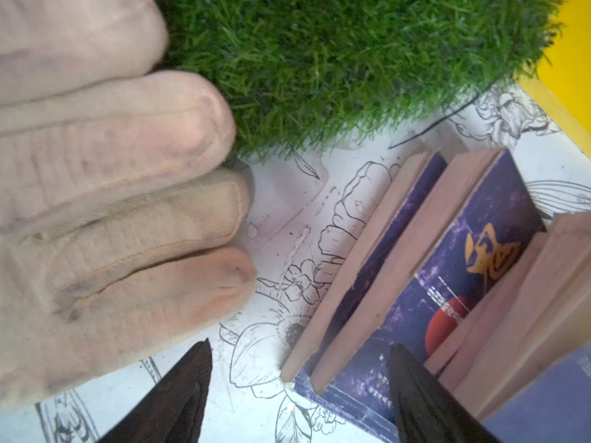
[request] To set a cup at the far right of the pair in the image, next to which object should it go, the dark purple book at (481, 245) or the beige glove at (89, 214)?
[reply] The dark purple book
[request] If the hand sits mid-frame, which side of it, right or left, has more room to spare because of the dark purple book?
[reply] Left
[request] Is the beige glove closer to the image's right edge than to its left edge?
[reply] No
